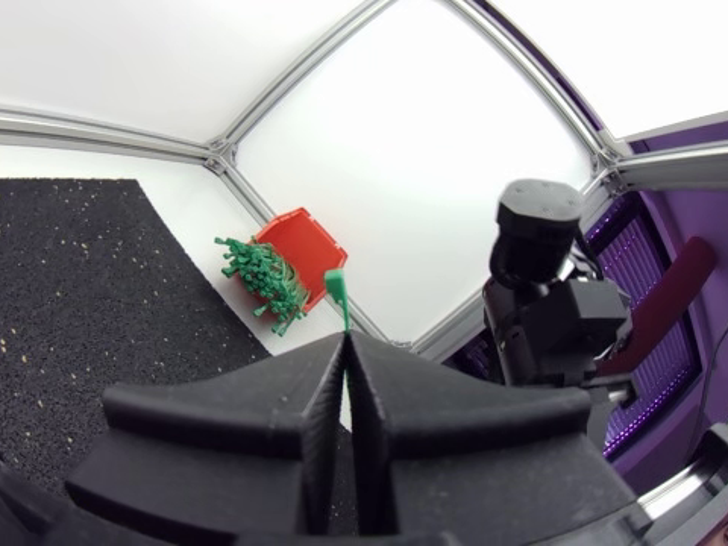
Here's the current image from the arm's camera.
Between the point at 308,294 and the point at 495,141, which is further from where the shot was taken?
The point at 495,141.

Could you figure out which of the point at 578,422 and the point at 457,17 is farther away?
The point at 457,17.

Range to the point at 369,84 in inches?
29.2 inches.

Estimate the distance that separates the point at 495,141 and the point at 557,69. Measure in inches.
9.9 inches.

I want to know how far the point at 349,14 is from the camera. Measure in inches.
26.6 inches.

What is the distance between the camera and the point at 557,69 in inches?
24.2 inches.

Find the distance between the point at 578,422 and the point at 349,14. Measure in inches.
36.1 inches.

